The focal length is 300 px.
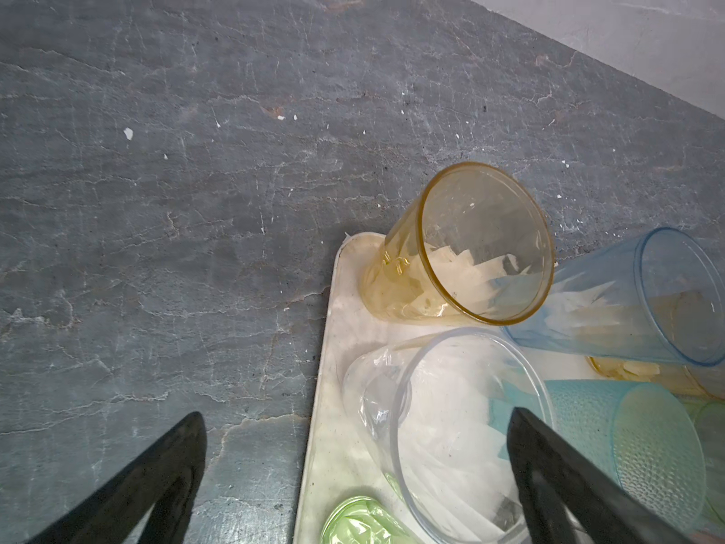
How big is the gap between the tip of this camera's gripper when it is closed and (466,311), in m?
0.076

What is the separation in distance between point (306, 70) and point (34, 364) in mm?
327

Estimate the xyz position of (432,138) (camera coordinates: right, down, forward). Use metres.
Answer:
(0.080, -0.145, 0.349)

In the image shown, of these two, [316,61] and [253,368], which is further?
[316,61]

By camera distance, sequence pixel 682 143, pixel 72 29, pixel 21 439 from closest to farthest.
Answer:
pixel 21 439 → pixel 72 29 → pixel 682 143

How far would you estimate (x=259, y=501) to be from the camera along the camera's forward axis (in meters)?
0.226

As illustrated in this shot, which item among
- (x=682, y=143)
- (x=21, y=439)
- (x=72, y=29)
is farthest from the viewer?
(x=682, y=143)

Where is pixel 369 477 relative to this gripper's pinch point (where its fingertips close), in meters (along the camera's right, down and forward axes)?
(0.007, 0.106, 0.152)

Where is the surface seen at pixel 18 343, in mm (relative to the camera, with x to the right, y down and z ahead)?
(-233, 45, 204)

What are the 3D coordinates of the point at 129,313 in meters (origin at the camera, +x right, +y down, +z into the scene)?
(-0.174, 0.029, 0.226)

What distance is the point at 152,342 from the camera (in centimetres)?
22.7

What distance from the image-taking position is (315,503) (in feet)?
0.768

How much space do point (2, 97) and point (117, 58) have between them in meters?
0.088

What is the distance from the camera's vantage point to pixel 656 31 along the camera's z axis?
1.518 ft

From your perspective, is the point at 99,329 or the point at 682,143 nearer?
the point at 99,329

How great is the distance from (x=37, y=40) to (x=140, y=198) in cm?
15.9

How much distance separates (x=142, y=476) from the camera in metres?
0.070

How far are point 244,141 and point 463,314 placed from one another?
24.8cm

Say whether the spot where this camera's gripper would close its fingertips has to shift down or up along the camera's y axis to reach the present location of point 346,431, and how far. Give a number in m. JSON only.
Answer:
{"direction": "down", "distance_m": 0.073}

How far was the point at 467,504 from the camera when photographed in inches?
5.91

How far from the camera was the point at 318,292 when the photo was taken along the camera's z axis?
0.271 metres

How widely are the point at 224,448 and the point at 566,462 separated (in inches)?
8.95

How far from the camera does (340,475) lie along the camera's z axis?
0.243 meters

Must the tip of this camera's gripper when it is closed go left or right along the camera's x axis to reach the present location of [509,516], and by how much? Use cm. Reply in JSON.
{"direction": "right", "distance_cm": 6.6}

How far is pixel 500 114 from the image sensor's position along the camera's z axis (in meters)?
0.391

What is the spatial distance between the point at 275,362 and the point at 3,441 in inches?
6.62

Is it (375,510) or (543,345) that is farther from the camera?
(543,345)
